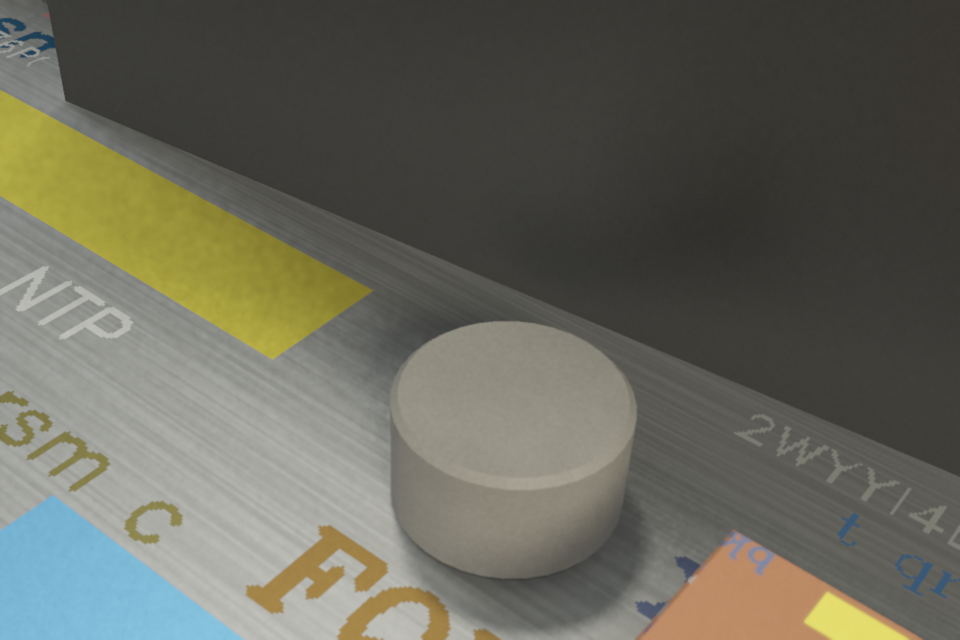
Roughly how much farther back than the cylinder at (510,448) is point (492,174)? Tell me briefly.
From the viewpoint, point (492,174) is farther than the cylinder at (510,448) by approximately 6.0cm.
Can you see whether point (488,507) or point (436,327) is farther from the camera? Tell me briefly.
Ranking point (488,507) and point (436,327) by depth, the farther comes out as point (436,327).
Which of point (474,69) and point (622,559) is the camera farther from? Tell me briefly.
Between point (474,69) and point (622,559), the one lying at greater depth is point (474,69).
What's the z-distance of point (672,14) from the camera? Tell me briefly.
In this image, the depth of point (672,14) is roughly 22.2cm.
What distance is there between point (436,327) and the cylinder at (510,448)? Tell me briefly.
A string stretched from point (436,327) to the cylinder at (510,448) would measure 6.7cm.
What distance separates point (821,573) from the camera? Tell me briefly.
From the lens, point (821,573) is about 21.9cm away.
